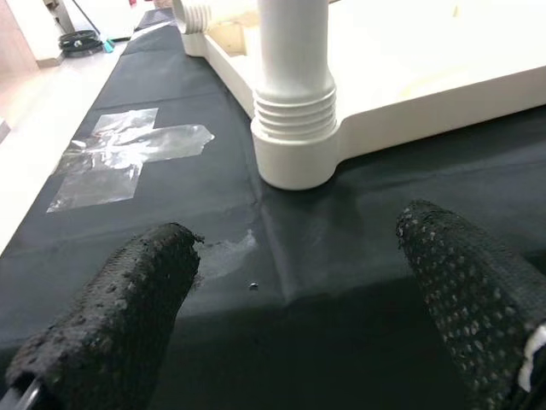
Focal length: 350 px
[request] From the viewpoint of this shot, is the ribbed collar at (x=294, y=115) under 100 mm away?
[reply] No
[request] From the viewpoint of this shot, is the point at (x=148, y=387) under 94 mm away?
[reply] Yes
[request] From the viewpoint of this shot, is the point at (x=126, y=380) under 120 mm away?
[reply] Yes
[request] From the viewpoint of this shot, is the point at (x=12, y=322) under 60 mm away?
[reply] No
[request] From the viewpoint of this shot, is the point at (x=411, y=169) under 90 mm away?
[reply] No
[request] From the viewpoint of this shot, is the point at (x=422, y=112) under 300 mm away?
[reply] Yes
